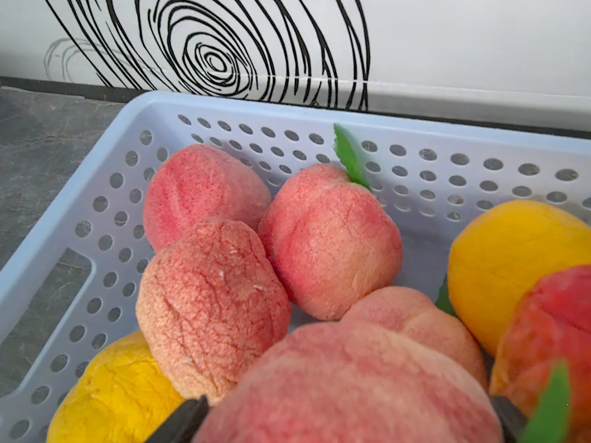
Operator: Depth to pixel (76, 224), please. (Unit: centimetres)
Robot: 20.9 centimetres.
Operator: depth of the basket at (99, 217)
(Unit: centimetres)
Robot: 21.5 centimetres.
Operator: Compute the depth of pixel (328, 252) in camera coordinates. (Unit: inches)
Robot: 6.6 inches.
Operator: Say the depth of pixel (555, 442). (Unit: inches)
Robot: 2.7 inches.
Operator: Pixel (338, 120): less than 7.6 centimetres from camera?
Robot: No.
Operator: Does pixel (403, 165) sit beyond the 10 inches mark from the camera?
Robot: No.
